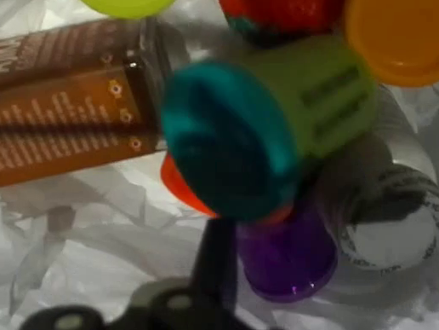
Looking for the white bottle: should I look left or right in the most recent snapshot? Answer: Right.
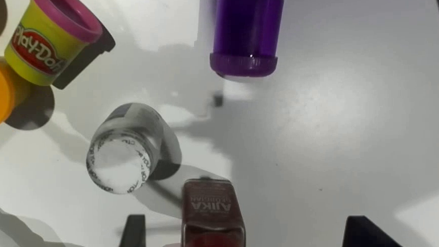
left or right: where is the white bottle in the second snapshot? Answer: Left.
